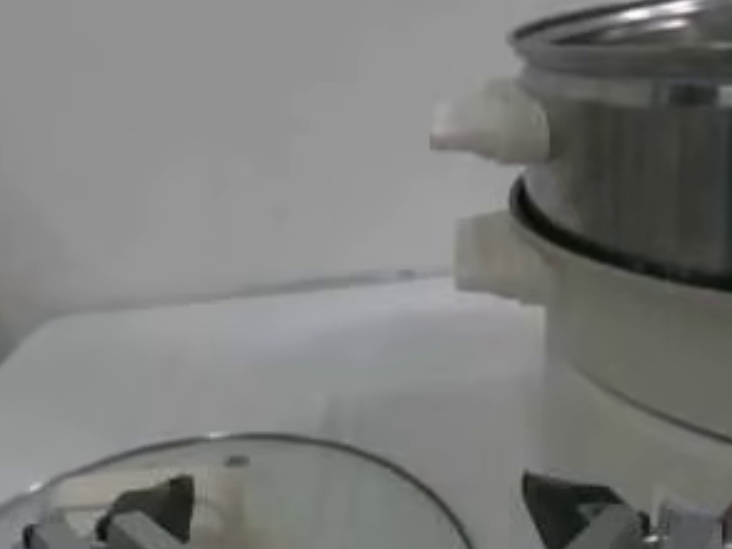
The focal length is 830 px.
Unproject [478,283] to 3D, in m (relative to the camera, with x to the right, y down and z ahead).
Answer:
(0.047, 0.004, 0.355)

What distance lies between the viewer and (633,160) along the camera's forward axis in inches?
10.91

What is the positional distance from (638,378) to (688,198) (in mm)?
75

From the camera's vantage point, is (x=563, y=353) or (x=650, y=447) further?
(x=563, y=353)

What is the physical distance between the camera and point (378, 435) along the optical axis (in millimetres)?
488

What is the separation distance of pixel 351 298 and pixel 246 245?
108 millimetres

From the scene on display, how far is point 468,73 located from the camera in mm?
681

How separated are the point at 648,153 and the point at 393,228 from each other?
460 mm

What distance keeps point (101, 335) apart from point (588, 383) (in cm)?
47.4

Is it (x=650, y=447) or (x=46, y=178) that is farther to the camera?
(x=46, y=178)

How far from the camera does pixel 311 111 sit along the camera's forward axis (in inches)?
27.25

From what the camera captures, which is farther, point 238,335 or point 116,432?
point 238,335

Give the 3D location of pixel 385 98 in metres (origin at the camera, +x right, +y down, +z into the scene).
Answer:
(0.015, -0.144, 0.688)

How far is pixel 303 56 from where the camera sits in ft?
2.223

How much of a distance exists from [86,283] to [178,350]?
0.521ft

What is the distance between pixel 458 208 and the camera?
0.717 metres

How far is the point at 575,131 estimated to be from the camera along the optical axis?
0.984 ft

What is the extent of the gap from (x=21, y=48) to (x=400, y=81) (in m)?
0.318

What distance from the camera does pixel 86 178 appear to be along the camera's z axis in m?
0.712

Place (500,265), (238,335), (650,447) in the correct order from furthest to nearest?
(238,335)
(500,265)
(650,447)

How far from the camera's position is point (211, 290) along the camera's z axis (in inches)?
29.33

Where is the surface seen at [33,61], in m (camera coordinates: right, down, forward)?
(-0.279, -0.179, 0.679)

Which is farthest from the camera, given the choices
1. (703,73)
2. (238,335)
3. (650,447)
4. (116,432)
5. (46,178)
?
(46,178)
